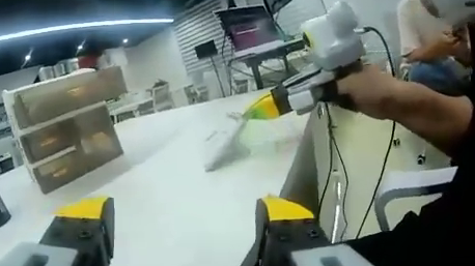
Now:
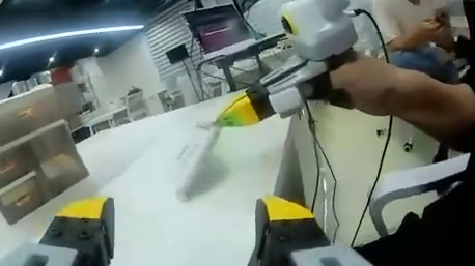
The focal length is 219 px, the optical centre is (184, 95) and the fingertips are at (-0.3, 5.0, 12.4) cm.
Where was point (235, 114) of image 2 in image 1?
[260, 109]
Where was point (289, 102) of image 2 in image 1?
[304, 102]
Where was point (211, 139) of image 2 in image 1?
[238, 128]
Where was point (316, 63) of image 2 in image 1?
[327, 72]
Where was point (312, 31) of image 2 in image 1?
[324, 46]
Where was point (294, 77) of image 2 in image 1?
[308, 82]
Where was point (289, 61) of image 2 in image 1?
[307, 68]
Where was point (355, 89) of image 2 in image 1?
[357, 95]
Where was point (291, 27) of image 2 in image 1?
[309, 40]
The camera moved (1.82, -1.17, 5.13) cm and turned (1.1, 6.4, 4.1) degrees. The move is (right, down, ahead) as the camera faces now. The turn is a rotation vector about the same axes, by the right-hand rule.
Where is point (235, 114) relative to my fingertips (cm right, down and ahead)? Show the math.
In image 1: (260, 109)
Lens distortion: small
With the camera's turn undone = (260, 109) rotated by (-1.1, -6.4, -4.1) degrees = (235, 108)
Disparity in y = 108 - 114 = -6 px, too small to triangulate
Depth ≈ 22.2 cm
Right of the camera = (x - centre x) × depth / focal length = (235 - 184) × 22.2 / 219 = 5.2 cm
Down from the camera = (y - centre y) × depth / focal length = (114 - 95) × 22.2 / 219 = 1.9 cm
Offset = (right, down, depth) - fingertips = (5.2, 1.9, 22.2) - (-0.3, 5.0, 12.4) = (5.5, -3.1, 9.8) cm
Would the fingertips close on that exact spot? no
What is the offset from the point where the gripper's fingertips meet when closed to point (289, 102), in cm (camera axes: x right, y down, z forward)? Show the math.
In image 1: (304, 102)
Lens distortion: too large to triangulate
Depth ≈ 19.1 cm
Right of the camera ≈ 10.0 cm
Down from the camera ≈ 0.7 cm
Offset = (right, down, depth) - fingertips = (10.0, 0.7, 19.1) - (-0.3, 5.0, 12.4) = (10.3, -4.3, 6.7) cm
Would the fingertips close on that exact spot? no
